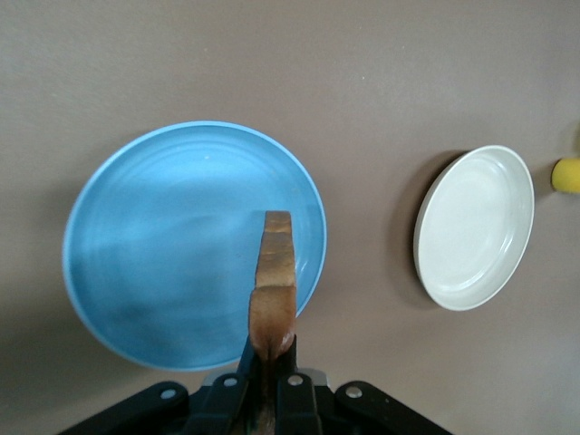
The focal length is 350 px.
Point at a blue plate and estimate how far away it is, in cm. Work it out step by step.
Pixel: (166, 224)
Endpoints: (85, 324), (299, 163)
Apparent size = √((299 − 85)² + (324 − 163)²) = 268 px
True size ≈ 19.5 cm
Depth = focal length × true size / apparent size = 350 × 19.5 / 268 = 25.5 cm
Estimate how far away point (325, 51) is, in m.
0.303
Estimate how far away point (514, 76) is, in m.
0.416
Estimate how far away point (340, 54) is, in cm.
31.0
